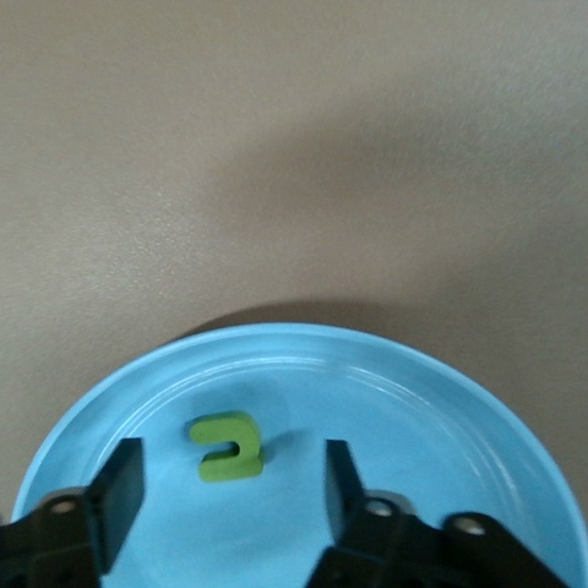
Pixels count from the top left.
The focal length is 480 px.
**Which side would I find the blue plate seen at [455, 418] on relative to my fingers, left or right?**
Right for the blue plate seen at [455, 418].

